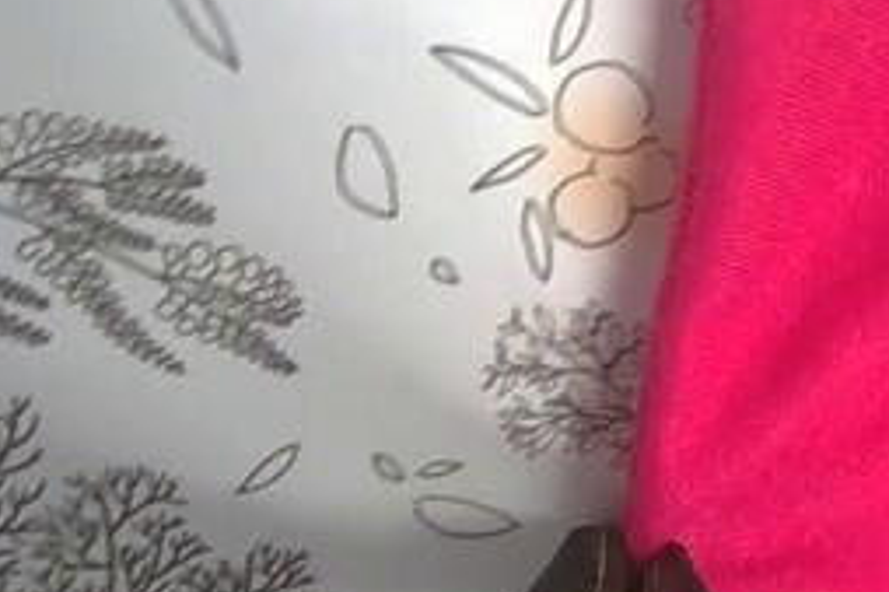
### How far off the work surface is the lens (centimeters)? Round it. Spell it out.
twelve centimetres

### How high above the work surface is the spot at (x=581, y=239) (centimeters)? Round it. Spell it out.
zero centimetres

